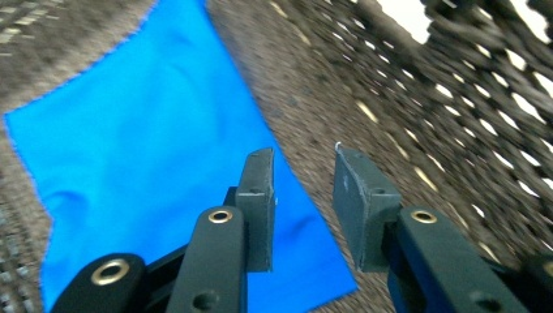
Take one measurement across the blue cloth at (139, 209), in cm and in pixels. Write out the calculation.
True span ~ 17.4 cm
Edges: (43, 263), (272, 137)
Apparent span = sqrt((272 - 43)**2 + (263 - 137)**2) = 261 px
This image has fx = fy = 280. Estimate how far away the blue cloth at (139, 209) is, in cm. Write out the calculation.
Distance from the camera = focal length * true span / apparent span = 280 * 17.4 / 261 = 18.7 cm
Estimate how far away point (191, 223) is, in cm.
17.9
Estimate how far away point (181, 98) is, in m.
0.19
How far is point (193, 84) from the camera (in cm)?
19.1
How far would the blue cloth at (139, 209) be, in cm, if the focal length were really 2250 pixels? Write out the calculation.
Distance from the camera = focal length * true span / apparent span = 2250 * 17.4 / 261 = 150.0 cm
